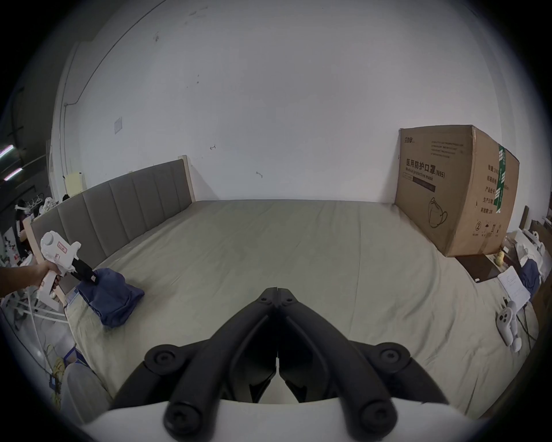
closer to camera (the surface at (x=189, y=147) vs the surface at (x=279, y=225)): The surface at (x=279, y=225).
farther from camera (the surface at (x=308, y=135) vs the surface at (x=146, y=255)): The surface at (x=308, y=135).
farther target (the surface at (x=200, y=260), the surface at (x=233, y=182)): The surface at (x=233, y=182).
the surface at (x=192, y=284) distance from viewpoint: 41.2 cm.
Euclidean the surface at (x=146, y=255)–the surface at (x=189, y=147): 88.8 cm.
